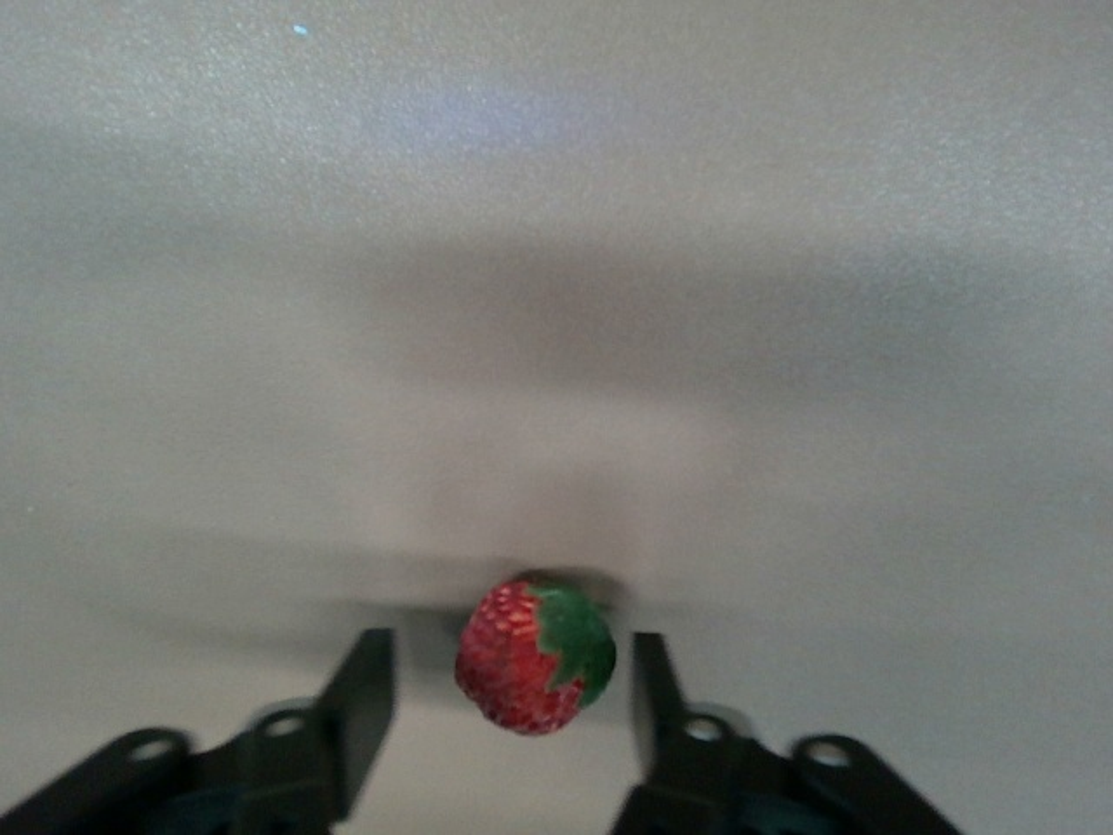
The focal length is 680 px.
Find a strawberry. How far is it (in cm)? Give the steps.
Location: (534, 660)
Edge pixels: (480, 707), (587, 600)
Apparent size = √((587 − 480)² + (707 − 600)²) = 151 px
Actual size ≈ 3.2 cm
Distance from the camera = focal length × actual size ÷ apparent size = 680 × 3.2 ÷ 151 = 14.4 cm
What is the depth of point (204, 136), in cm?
12.5
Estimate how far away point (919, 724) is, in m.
0.167
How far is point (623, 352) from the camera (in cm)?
13.8
